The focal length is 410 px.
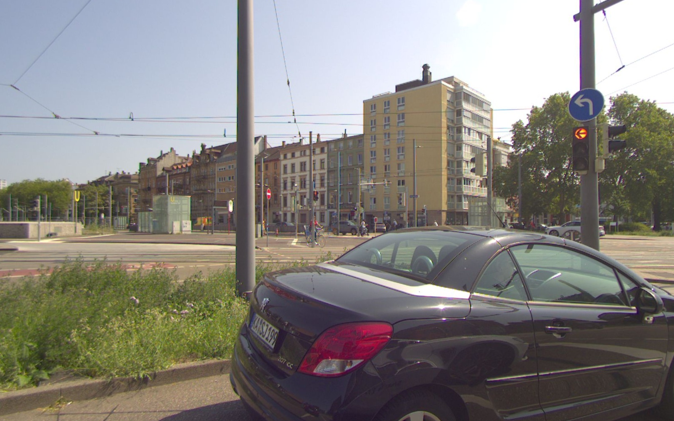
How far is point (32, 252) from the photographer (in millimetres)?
17598

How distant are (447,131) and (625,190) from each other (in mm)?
28127

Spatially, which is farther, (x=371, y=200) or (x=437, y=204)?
(x=371, y=200)

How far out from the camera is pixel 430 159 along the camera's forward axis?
6635 cm

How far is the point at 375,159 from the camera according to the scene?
73648 millimetres

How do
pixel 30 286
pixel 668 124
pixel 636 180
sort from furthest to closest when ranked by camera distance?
pixel 668 124
pixel 636 180
pixel 30 286

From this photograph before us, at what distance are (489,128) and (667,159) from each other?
95.7 feet

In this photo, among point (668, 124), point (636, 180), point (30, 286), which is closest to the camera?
point (30, 286)

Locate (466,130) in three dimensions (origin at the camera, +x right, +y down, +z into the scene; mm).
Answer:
(21810, -13005, 70205)

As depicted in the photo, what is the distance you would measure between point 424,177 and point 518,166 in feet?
45.6

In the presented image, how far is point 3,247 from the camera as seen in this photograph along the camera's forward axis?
67.3ft

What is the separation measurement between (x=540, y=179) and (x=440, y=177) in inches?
570

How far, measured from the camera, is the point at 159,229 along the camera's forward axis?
46059 millimetres

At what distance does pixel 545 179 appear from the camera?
66159 millimetres

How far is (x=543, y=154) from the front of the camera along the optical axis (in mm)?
62677

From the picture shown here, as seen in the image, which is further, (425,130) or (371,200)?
(371,200)

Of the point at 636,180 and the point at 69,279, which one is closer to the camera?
the point at 69,279

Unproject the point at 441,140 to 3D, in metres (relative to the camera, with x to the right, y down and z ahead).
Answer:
(16.54, -10.75, 65.97)

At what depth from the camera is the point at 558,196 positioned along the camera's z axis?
64.5 metres

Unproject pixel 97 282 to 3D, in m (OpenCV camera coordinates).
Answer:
(-3.44, 0.99, 5.88)

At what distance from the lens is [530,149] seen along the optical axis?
63237 mm

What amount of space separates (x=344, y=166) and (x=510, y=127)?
29.2 metres

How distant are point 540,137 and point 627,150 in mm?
15693
